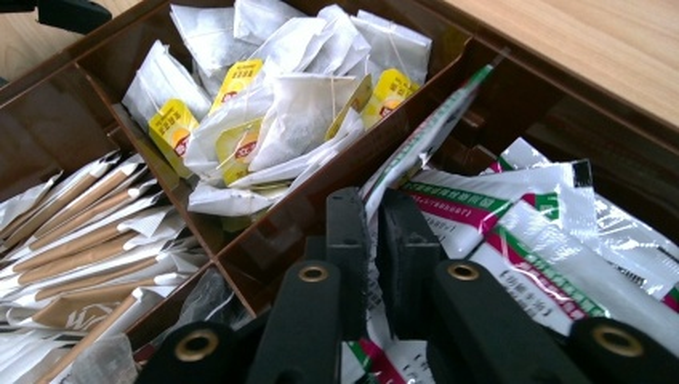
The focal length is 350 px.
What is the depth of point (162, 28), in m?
0.17
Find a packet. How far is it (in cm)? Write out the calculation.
Position in the image: (558, 256)
Endpoints: (568, 316), (602, 260)
Size in pixels = sqrt((602 - 568)**2 + (316 - 260)**2) = 66 px
True size ~ 1.7 cm
Depth = focal length * true size / size in pixels = 350 * 1.7 / 66 = 9.0 cm
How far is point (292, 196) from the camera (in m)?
0.12
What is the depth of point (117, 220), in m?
0.14
